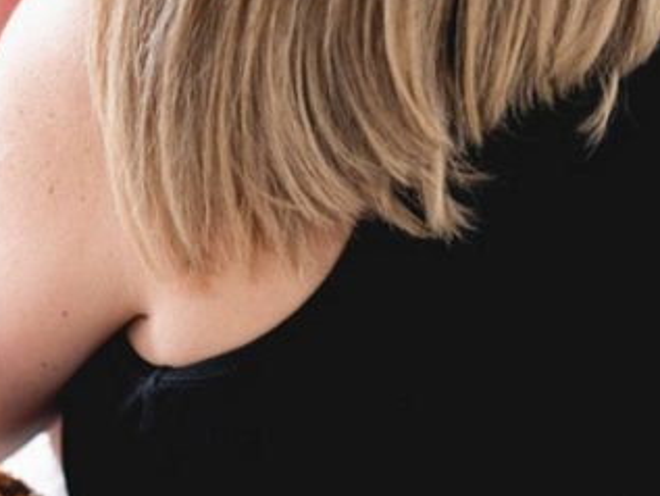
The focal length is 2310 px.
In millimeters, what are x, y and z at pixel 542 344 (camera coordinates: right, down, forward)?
(83, 38, 926)

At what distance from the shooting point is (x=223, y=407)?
93 cm

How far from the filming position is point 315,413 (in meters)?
0.92

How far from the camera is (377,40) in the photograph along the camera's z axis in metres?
0.88

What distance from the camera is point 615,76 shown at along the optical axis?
895 millimetres

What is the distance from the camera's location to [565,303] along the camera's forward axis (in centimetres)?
92

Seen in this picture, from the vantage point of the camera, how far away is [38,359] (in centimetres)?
99

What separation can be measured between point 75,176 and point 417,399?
0.53 ft

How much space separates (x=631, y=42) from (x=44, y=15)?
0.23 meters

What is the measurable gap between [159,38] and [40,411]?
25 centimetres

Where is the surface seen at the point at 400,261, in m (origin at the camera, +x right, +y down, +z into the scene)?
(0.03, 0.01, 0.91)

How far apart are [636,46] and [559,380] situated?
14 centimetres

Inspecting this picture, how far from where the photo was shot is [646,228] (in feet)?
3.02

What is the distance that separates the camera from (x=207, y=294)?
92 centimetres

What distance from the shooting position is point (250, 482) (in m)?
0.94

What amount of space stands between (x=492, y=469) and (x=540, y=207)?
112 millimetres

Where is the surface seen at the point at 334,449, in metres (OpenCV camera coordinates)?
(0.00, 0.08, 0.93)

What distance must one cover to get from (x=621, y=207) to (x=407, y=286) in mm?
88
